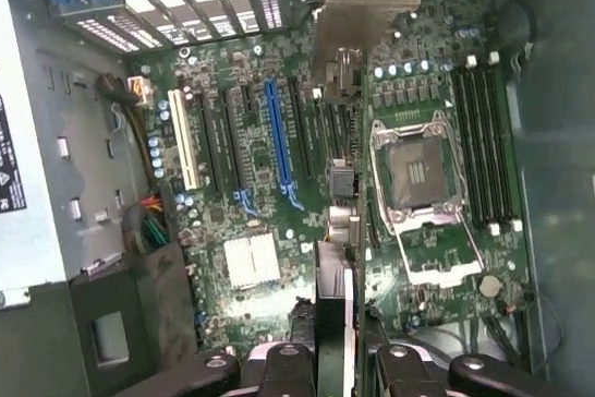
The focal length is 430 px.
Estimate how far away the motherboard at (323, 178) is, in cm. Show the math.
Physical size ≈ 31.2 cm
Endpoints: (167, 213), (509, 137)
Size in pixels = √((509 - 167)² + (213 - 137)²) = 350 px
Distance from the camera = focal length × physical size / size in pixels = 430 × 31.2 / 350 = 38.3 cm
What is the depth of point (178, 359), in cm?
32.0
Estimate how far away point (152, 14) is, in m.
0.295
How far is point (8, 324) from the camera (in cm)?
23.9
